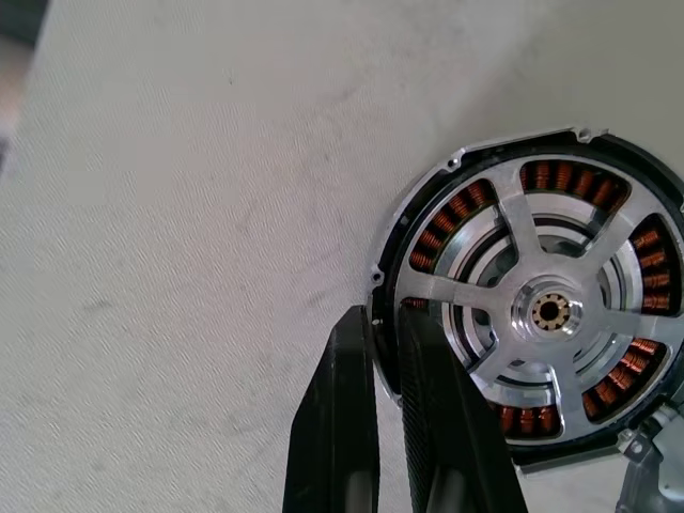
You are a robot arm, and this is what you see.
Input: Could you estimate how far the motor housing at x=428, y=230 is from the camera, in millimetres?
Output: Close to 99 mm.
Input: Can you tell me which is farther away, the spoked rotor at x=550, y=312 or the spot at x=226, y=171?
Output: The spot at x=226, y=171 is further away.
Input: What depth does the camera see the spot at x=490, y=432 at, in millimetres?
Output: Looks like 65 mm.
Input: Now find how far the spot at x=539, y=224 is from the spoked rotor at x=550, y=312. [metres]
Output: That's roughly 0.020 m.
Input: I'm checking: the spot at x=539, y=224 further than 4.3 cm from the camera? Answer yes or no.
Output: yes
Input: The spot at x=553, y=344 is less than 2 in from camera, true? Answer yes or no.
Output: no
